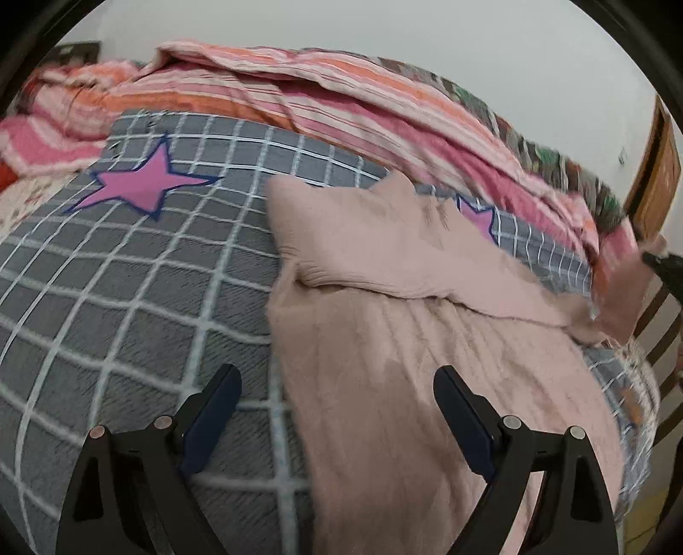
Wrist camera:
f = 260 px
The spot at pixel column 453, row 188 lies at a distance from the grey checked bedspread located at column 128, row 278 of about 42.5 centimeters.
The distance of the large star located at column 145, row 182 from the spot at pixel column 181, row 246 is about 14.8 centimeters.
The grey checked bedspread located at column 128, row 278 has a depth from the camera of 12.1 centimeters.
